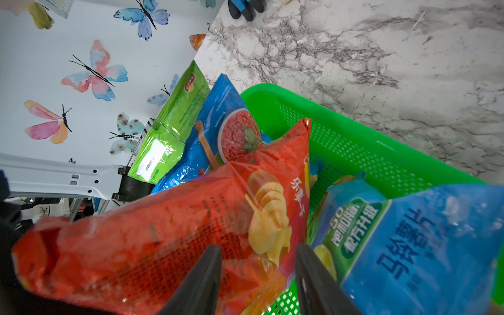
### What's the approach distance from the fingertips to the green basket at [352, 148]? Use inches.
5.5 inches

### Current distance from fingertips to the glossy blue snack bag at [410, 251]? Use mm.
81 millimetres

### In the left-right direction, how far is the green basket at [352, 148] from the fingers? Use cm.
Right: 12.3 centimetres

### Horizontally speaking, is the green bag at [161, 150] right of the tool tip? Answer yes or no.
No

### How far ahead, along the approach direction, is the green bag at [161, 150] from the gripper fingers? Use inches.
5.6 inches

